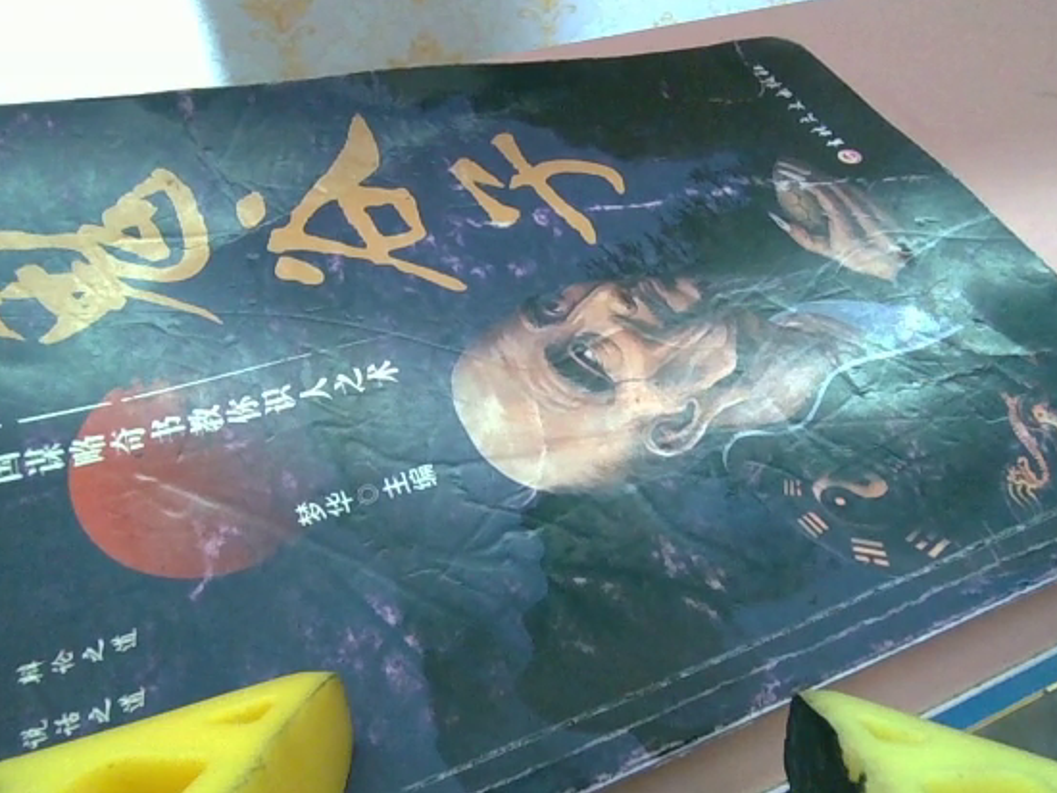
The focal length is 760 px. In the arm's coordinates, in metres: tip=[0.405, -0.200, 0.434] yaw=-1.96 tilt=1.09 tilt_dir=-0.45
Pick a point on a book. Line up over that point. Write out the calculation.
Book: at (577, 404)
Where the gripper would land: (565, 738)
Offset right in the picture ≈ 0.002 m
Offset up in the picture ≈ 0.053 m
Picture right, in the arm's axes = (cos(yaw), sin(yaw)) = (cos(-1.96), sin(-1.96)) = (-0.379, -0.925)
Picture up, in the arm's axes = (-sin(yaw), cos(yaw)) = (0.925, -0.379)
Move = offset right × picture right + offset up × picture up = 0.002 × (-0.379, -0.925) + 0.053 × (0.925, -0.379) = (0.048, -0.022) m
Goal = tip + move = (0.405, -0.200) + (0.048, -0.022) = (0.453, -0.222) m
Length of the move = √(0.048² + (-0.022)²) = 0.053 m
Lined up before the move (within 0.02 m)? 0.053 ≥ 0.02, so no
